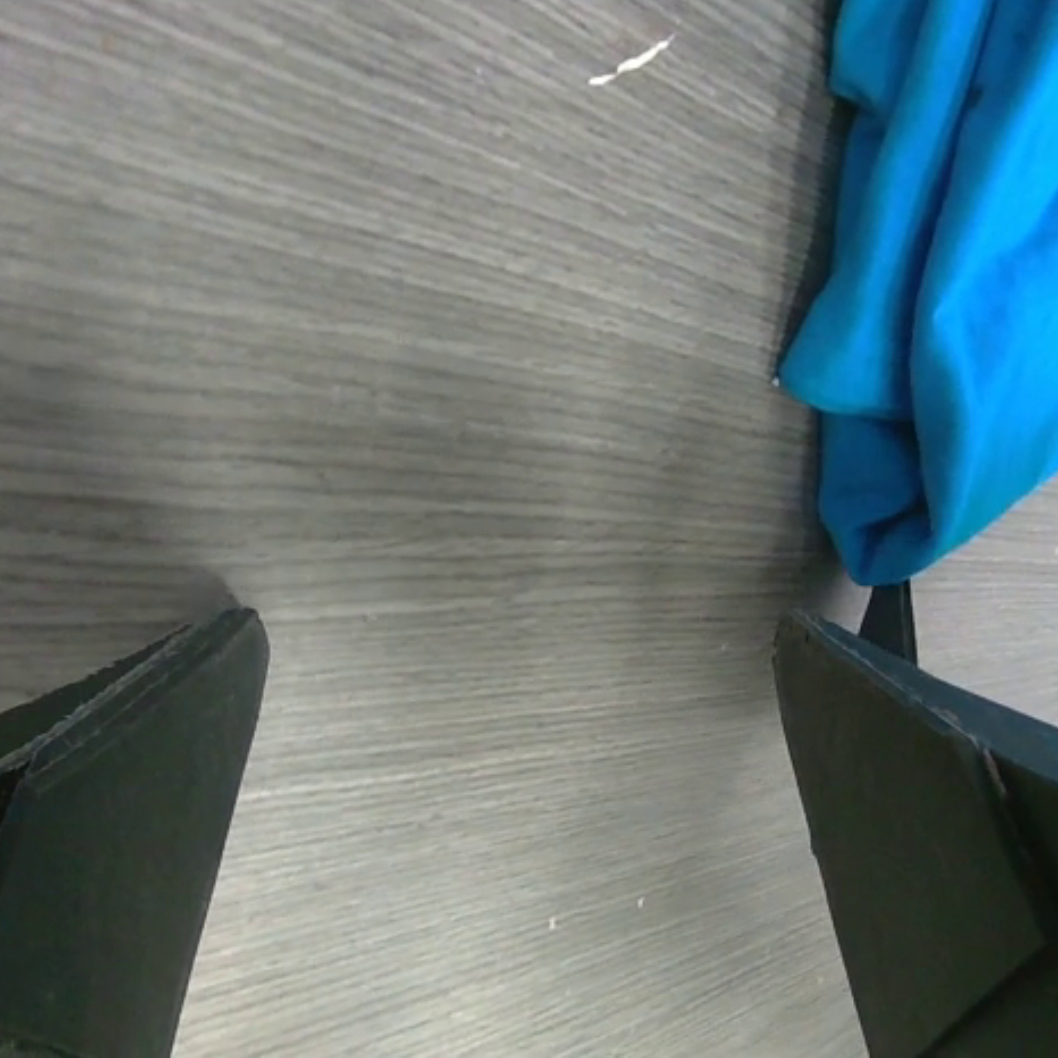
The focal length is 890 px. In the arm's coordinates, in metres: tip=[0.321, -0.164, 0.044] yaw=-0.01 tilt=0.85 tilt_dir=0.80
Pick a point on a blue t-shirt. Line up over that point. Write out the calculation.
Blue t-shirt: at (1011, 264)
Going straight down, the gripper lands at: (415, 573)
Gap right in the image: about 0.151 m
Gap up in the image: about 0.058 m
Image right, in the arm's axes = (cos(yaw), sin(yaw)) = (cos(-0.01), sin(-0.01)) = (1.000, -0.010)
Image up, in the arm's axes = (-sin(yaw), cos(yaw)) = (0.010, 1.000)
Move = gap right * image right + gap up * image up = 0.151 * (1.000, -0.010) + 0.058 * (0.010, 1.000) = (0.152, 0.056) m
Target = tip + move = (0.321, -0.164) + (0.152, 0.056) = (0.473, -0.108) m
Distance to move = sqrt(0.152^2 + 0.056^2) = 0.162 m
Already lined up (within 0.02 m)? 0.162 >= 0.02, so no
